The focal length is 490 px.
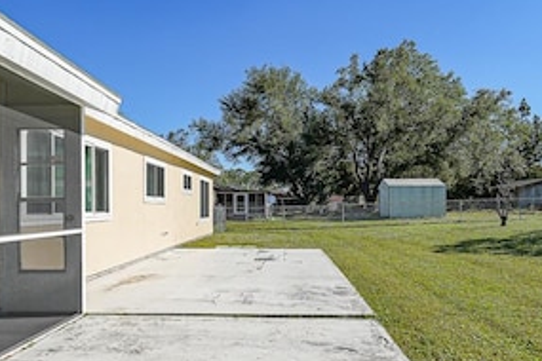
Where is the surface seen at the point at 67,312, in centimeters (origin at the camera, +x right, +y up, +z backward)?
(-212, -140, -510)

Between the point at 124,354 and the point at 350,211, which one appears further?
the point at 350,211

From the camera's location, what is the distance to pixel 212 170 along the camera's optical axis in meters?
17.6

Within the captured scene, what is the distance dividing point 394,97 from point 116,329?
31596 millimetres

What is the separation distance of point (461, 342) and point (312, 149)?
1236 inches

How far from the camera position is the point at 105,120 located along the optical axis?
7.37 m

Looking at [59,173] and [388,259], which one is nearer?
[59,173]

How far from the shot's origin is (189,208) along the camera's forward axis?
15.2m

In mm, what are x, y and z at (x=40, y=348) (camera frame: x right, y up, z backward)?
(-1896, -1404, -4012)

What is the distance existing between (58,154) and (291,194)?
33.9 metres

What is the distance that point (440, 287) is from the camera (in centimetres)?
708

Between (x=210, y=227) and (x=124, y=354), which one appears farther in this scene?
(x=210, y=227)

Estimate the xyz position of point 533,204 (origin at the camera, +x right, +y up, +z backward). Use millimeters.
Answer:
(19403, -1850, -35240)

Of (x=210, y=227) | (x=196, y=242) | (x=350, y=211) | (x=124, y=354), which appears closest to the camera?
(x=124, y=354)

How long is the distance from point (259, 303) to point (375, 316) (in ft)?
4.54

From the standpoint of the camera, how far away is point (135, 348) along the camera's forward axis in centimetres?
398

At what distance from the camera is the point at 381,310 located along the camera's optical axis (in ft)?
18.2

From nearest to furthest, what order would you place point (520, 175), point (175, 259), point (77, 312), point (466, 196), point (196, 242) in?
point (77, 312)
point (175, 259)
point (196, 242)
point (466, 196)
point (520, 175)

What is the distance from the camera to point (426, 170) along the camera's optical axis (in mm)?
35865

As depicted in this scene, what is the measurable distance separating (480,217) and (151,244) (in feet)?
70.0

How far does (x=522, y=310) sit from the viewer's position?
5.56 metres

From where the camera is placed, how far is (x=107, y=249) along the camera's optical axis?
787cm

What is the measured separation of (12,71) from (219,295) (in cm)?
348
